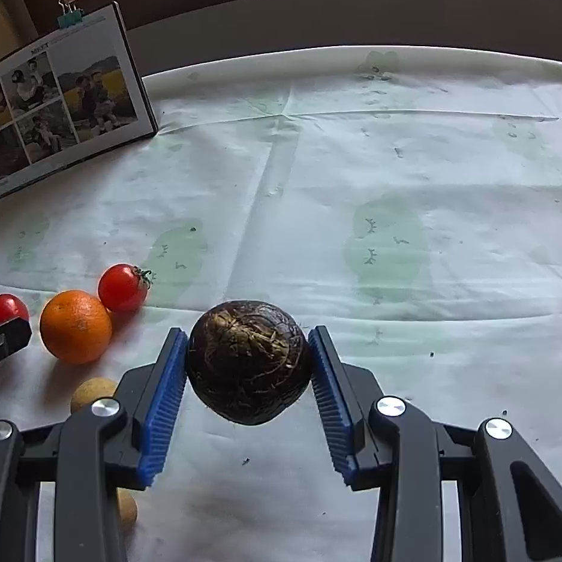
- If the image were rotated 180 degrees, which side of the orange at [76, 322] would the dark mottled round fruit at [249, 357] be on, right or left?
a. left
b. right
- a.
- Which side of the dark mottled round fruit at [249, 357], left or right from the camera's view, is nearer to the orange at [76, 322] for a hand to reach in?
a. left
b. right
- a.
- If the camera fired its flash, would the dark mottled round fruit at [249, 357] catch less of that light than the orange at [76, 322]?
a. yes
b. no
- b.
